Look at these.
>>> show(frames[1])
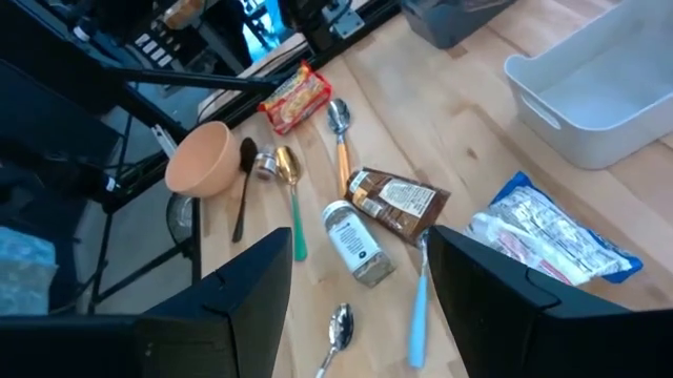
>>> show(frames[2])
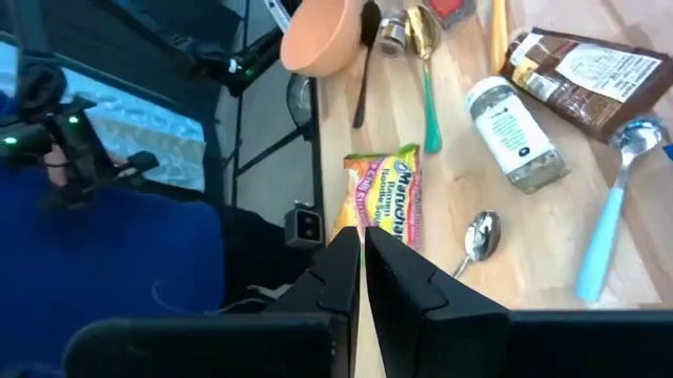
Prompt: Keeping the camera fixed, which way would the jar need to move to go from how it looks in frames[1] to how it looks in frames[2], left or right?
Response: Right

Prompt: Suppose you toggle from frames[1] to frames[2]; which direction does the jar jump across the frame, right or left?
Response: Right

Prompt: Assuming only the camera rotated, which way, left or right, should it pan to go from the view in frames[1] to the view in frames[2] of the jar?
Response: Left

